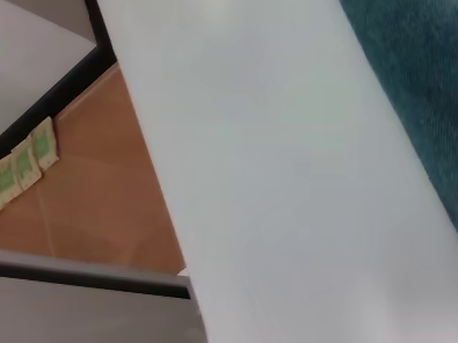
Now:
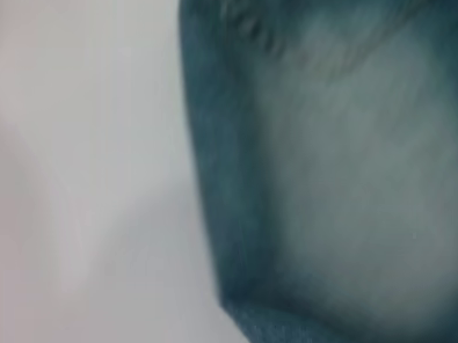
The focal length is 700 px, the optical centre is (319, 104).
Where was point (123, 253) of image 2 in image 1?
out of view
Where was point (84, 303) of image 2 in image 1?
[239, 26]
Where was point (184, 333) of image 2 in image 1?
[339, 27]
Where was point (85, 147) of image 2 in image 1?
out of view
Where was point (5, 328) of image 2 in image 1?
[176, 64]
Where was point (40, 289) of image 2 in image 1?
[197, 24]
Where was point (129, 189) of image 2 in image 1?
out of view
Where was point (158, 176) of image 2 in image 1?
out of view
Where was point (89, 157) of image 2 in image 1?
out of view
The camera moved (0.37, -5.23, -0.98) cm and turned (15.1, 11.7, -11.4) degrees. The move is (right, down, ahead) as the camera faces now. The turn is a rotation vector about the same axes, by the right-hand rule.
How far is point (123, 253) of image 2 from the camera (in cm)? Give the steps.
In image 1: out of view, so can't triangulate
Depth by eye: about 31.0 cm
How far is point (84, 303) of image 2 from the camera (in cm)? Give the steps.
In image 1: (239, 26)
Lens distortion: small
Corrected for the turn = (239, 26) rotated by (-15.1, -11.7, 11.4) degrees = (88, 182)
Parallax in y = 182 - 303 = -121 px
Pixels from centre = 182 - 104 = 78 px
Depth = (focal length * move down - pixels from centre * move ahead) / parallax = (700 * (-5.23) - 78 * (-0.98)) / (-121) = (-3661 - (-76.44)) / (-121) = -3584.56 / (-121) = 29.6 cm
